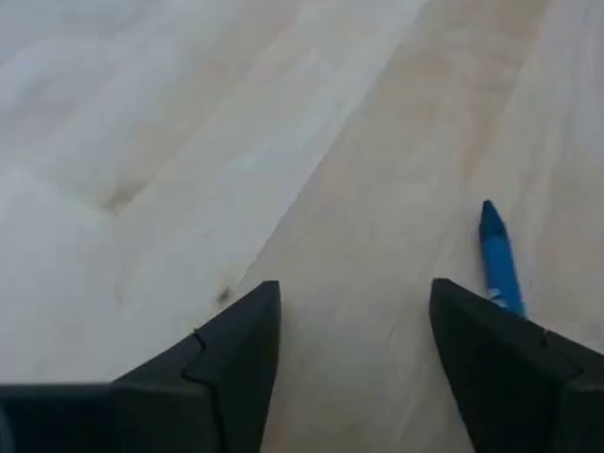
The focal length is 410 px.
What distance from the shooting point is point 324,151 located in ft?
0.442

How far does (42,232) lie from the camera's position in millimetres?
124

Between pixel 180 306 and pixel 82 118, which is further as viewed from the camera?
pixel 82 118

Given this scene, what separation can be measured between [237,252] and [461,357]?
65 mm

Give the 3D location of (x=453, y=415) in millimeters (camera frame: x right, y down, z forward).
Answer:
(36, 45, 94)

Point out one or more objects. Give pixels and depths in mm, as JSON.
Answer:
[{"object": "blue pen", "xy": [496, 256], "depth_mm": 109}]

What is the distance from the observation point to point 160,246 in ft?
0.395

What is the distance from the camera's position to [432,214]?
0.397 feet

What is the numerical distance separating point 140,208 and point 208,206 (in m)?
0.021

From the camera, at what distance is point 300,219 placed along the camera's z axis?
0.402 ft

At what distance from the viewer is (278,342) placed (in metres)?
0.100

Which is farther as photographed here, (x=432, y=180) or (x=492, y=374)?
(x=432, y=180)

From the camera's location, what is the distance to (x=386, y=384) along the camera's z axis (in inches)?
3.88

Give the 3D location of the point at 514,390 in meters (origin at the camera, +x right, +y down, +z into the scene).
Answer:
(0.036, 0.028, 0.067)

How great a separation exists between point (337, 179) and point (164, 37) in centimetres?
9.9

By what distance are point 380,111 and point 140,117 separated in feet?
0.278

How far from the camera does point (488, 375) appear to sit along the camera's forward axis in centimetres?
7.5

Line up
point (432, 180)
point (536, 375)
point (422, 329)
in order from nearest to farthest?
1. point (536, 375)
2. point (422, 329)
3. point (432, 180)
